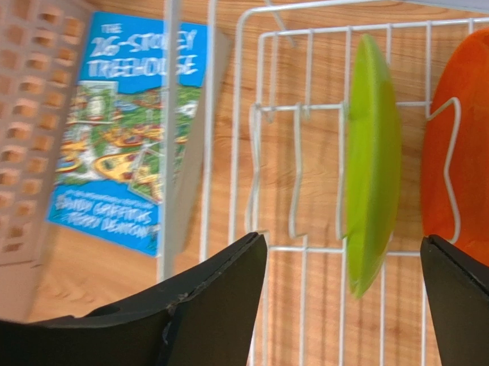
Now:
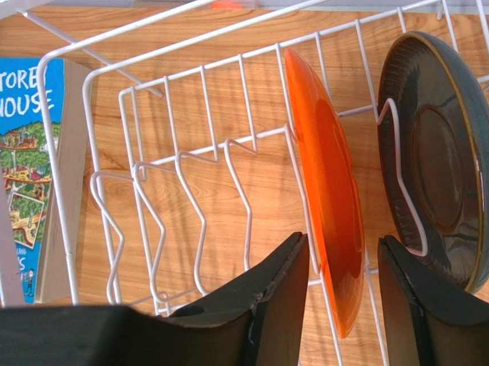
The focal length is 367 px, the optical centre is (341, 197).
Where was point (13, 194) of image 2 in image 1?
[144, 150]
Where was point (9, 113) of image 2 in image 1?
[150, 72]
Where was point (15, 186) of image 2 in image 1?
[147, 143]
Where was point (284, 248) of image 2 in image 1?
on the gripper
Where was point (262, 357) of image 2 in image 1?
on the gripper
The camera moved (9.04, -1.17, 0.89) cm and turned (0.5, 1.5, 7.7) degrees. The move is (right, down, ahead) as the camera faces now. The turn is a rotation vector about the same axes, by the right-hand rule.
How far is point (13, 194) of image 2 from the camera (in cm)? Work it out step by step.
In image 1: (144, 150)
Lens distortion: small
Corrected for the turn = (144, 150) rotated by (-0.5, -1.5, -7.7) degrees = (127, 180)
Disparity in x = 127 − 13 = 114 px
Pixels from centre = 127 − 341 = -214 px
Depth = (focal length × move right − pixels from centre × move ahead) ÷ disparity = (367 × 9.04 − (-214) × 0.89) ÷ 114 = (3317.68 − (-190.46)) ÷ 114 = 3508.14 ÷ 114 = 30.8 cm
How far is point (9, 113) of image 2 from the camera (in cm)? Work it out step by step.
In image 1: (150, 72)
Lens distortion: small
Corrected for the turn = (150, 72) rotated by (-0.5, -1.5, -7.7) degrees = (123, 101)
Disparity in x = 123 − 9 = 114 px
Pixels from centre = 123 − 341 = -218 px
Depth = (focal length × move right − pixels from centre × move ahead) ÷ disparity = (367 × 9.04 − (-218) × 0.89) ÷ 114 = (3317.68 − (-194.02)) ÷ 114 = 3511.7 ÷ 114 = 30.8 cm
